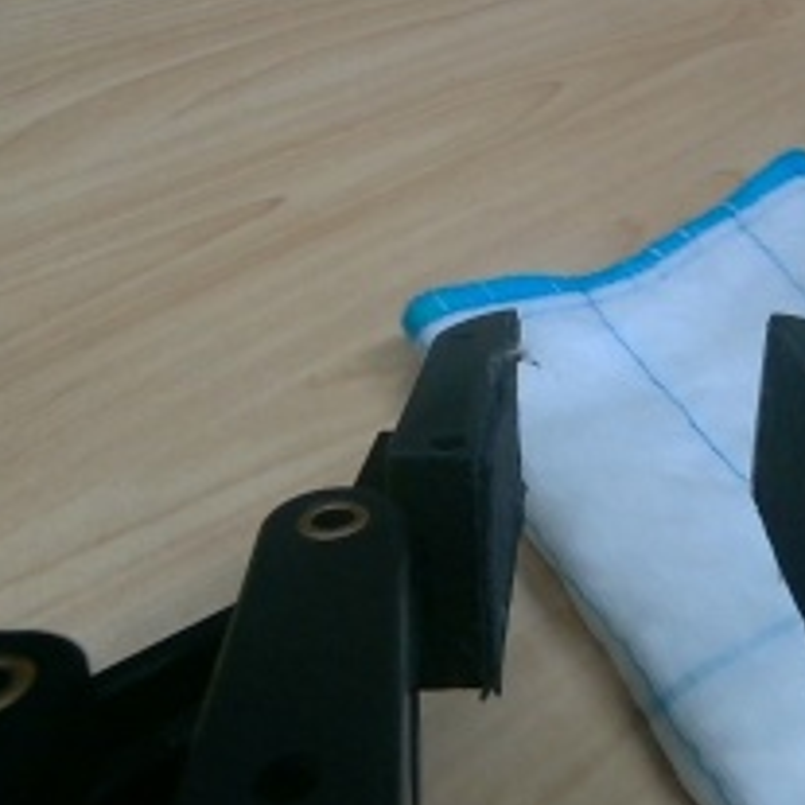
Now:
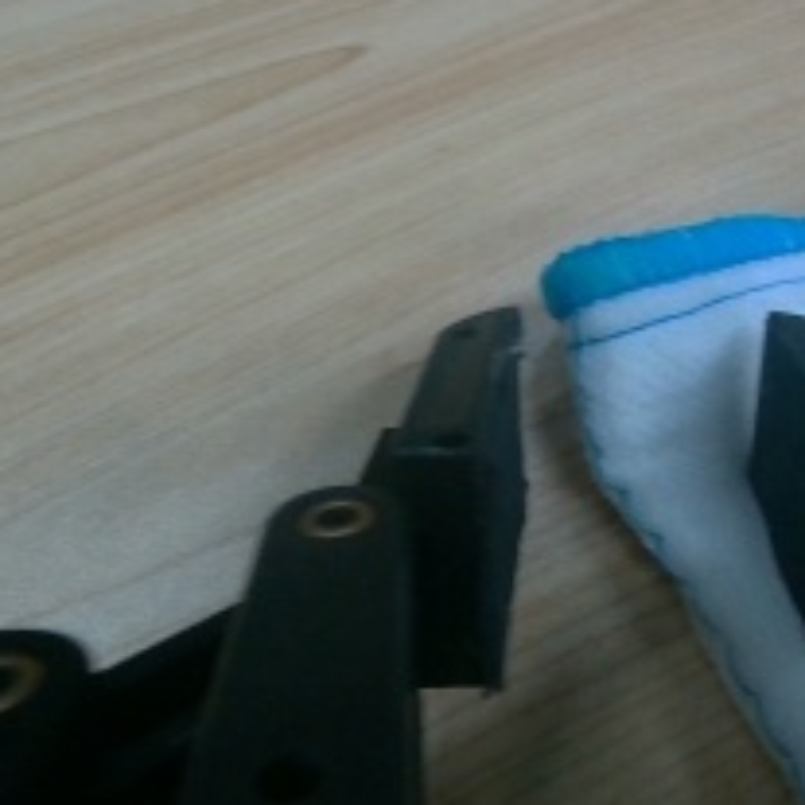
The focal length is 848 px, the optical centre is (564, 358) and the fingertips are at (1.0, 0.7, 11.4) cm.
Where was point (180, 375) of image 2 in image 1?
[184, 400]
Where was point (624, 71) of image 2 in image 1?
[454, 199]
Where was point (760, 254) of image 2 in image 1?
[536, 293]
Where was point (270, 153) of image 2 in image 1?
[228, 267]
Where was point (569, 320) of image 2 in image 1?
[421, 345]
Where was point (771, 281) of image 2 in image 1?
[547, 309]
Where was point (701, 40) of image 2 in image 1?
[505, 176]
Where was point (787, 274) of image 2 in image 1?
[557, 304]
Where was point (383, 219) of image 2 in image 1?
[304, 302]
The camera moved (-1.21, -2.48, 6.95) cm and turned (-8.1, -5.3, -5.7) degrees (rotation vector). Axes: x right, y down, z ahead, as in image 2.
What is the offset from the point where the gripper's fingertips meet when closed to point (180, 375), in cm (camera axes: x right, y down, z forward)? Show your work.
Same point in image 1: (184, 400)
Lens distortion: small
With the camera's turn undone = (184, 400) rotated by (8.1, 5.3, 5.7) degrees = (276, 248)
Parallax in y = 248 - 375 = -127 px
Pixels from centre = 248 - 358 = -110 px
Depth = (focal length · move down - pixels from centre · move ahead) / parallax = (848 · (-2.48) - (-110) · 6.95) / (-127) = (-2103.04 - (-764.5)) / (-127) = -1338.54 / (-127) = 10.5 cm
Right of the camera = (x - centre x) · depth / focal length = (180 - 564) · 10.5 / 848 = -4.8 cm
Down from the camera = (y - centre y) · depth / focal length = (375 - 358) · 10.5 / 848 = 0.2 cm
Offset = (right, down, depth) - fingertips = (-4.8, 0.2, 10.5) - (1.0, 0.7, 11.4) = (-5.8, -0.5, -0.9) cm
Is that point where the fingertips would close? no
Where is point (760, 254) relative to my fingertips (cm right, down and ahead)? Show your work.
Same point in image 1: (536, 293)
Lens distortion: small
With the camera's turn undone = (536, 293) rotated by (8.1, 5.3, 5.7) degrees = (628, 172)
Parallax in x = 628 - 760 = -132 px
Pixels from centre = 628 - 564 = 64 px
Depth = (focal length · move right - pixels from centre · move ahead) / parallax = (848 · (-1.21) - 64 · 6.95) / (-132) = (-1026.08 - 444.8) / (-132) = -1470.88 / (-132) = 11.1 cm
Right of the camera = (x - centre x) · depth / focal length = (760 - 564) · 11.1 / 848 = 2.6 cm
Down from the camera = (y - centre y) · depth / focal length = (254 - 358) · 11.1 / 848 = -1.4 cm
Offset = (right, down, depth) - fingertips = (2.6, -1.4, 11.1) - (1.0, 0.7, 11.4) = (1.6, -2.1, -0.3) cm
Is that point where the fingertips would close? no
